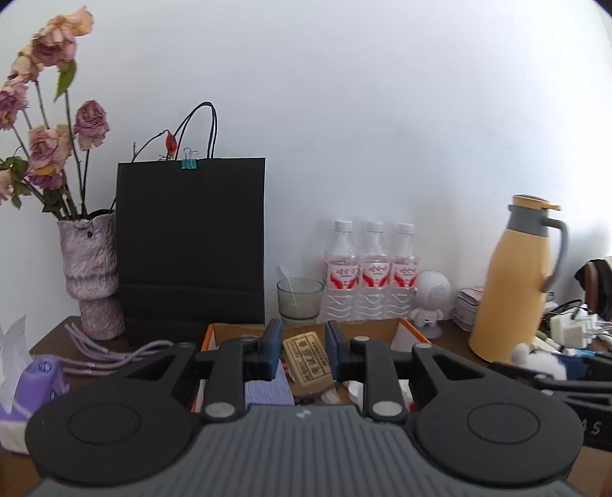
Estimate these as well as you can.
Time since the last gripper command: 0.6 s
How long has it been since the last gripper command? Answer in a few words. 0.6 seconds
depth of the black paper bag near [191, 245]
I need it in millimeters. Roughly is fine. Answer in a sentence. The black paper bag near [191, 245] sits 417 mm from the camera.
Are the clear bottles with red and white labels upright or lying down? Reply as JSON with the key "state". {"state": "upright"}
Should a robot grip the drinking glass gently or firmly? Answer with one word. Gently
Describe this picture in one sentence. A black gripper points at a cluttered table against a white wall, holding a vase of faded pink flowers, a black bag, clear bottles, a yellow-orange jug and an open box of small items.
